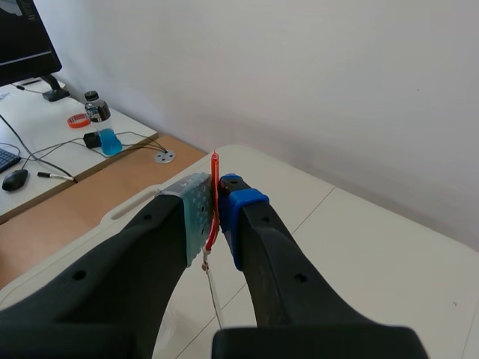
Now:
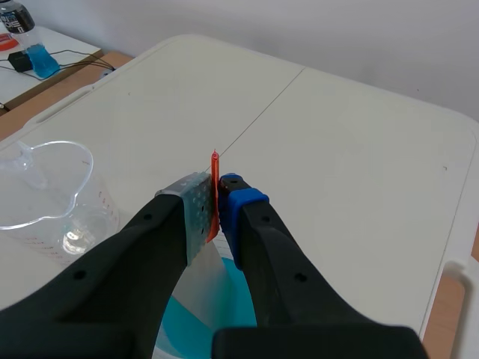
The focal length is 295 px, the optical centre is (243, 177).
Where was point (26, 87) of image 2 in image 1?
[93, 162]
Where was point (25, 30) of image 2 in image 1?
[102, 120]
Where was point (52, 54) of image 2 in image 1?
[117, 134]
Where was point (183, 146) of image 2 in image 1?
[229, 256]
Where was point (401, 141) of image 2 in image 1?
[415, 271]
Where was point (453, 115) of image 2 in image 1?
[464, 249]
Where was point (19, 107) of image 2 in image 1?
[85, 180]
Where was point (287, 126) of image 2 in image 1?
[316, 245]
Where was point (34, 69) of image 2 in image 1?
[101, 147]
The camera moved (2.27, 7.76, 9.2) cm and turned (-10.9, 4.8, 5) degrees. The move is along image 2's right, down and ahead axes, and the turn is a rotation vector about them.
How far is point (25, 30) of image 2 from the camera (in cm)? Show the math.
Same point in image 1: (102, 120)
Lens distortion: too large to triangulate
Estimated depth ~ 77.6 cm
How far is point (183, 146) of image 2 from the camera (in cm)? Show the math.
Same point in image 1: (229, 256)
Lens distortion: small
Without the rotation = (229, 256) rotated by (10.9, -4.8, -5) degrees = (209, 200)
Parallax in y = 200 - 146 = 54 px
Pixels from centre = 200 - 177 = 23 px
Depth = (focal length * move down - pixels from centre * move ahead) / parallax = (295 * 7.76 - 23 * 9.2) / 54 = (2289.2 - 211.6) / 54 = 2077.6 / 54 = 38.5 cm
